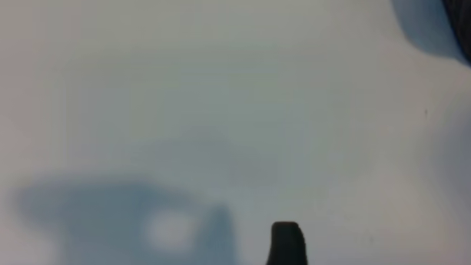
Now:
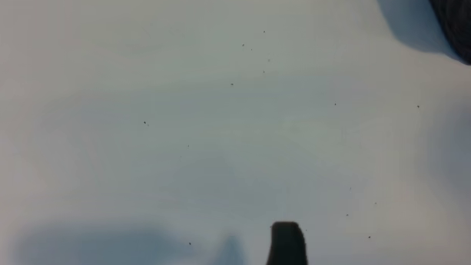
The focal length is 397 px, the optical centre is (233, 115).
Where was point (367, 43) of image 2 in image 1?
[379, 47]
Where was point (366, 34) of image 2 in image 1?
[378, 37]
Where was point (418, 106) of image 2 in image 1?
[426, 113]
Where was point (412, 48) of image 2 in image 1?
[424, 53]
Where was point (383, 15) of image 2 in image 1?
[395, 18]
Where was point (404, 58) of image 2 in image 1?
[415, 64]
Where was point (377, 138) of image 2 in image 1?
[384, 144]
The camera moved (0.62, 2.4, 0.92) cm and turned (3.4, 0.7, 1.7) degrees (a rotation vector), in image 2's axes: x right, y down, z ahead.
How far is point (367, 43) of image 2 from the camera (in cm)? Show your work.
Same point in image 1: (379, 47)
Lens distortion: small
Corrected for the turn = (379, 47) rotated by (-3.4, -0.7, -1.7) degrees = (371, 67)
Disparity in y = 67 − 43 = 24 px
Pixels from centre = 67 − 115 = -48 px
Depth = (focal length × move down − pixels from centre × move ahead) ÷ disparity = (397 × 2.4 − (-48) × 0.92) ÷ 24 = (952.8 − (-44.16)) ÷ 24 = 996.96 ÷ 24 = 41.5 cm
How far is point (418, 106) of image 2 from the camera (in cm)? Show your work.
Same point in image 1: (426, 113)
Lens distortion: small
Corrected for the turn = (426, 113) rotated by (-3.4, -0.7, -1.7) degrees = (420, 131)
Disparity in y = 131 − 106 = 25 px
Pixels from centre = 131 − 115 = 16 px
Depth = (focal length × move down − pixels from centre × move ahead) ÷ disparity = (397 × 2.4 − 16 × 0.92) ÷ 25 = (952.8 − 14.72) ÷ 25 = 938.08 ÷ 25 = 37.5 cm
